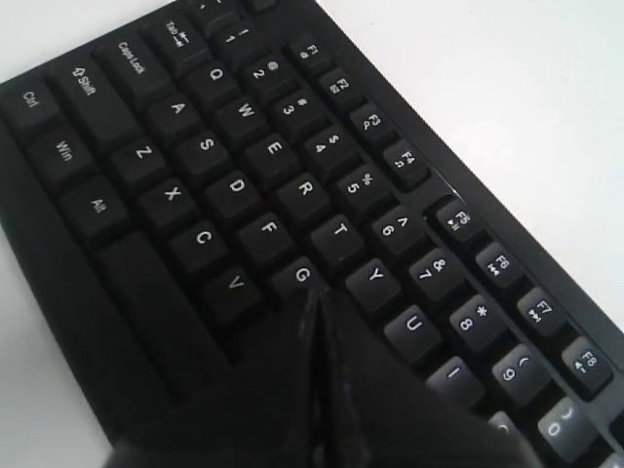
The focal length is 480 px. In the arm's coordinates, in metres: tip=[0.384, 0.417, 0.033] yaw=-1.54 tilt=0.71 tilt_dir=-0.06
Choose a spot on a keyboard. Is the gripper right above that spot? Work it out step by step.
Keyboard: at (215, 160)
Spot straight below the gripper: (307, 356)
Gap right in the picture ≈ -0.032 m
Gap up in the picture ≈ 0.063 m
Picture right, in the arm's axes = (cos(yaw), sin(yaw)) = (cos(-1.54), sin(-1.54)) = (0.031, -1.000)
Picture up, in the arm's axes = (-sin(yaw), cos(yaw)) = (1.000, 0.031)
Move = gap right * picture right + gap up * picture up = -0.032 * (0.031, -1.000) + 0.063 * (1.000, 0.031) = (0.062, 0.034) m
Target = tip + move = (0.384, 0.417) + (0.062, 0.034) = (0.446, 0.451) m
Length of the move = sqrt(0.062^2 + 0.034^2) = 0.071 m
Lined up (within 0.02 m)? 0.071 >= 0.02, so no
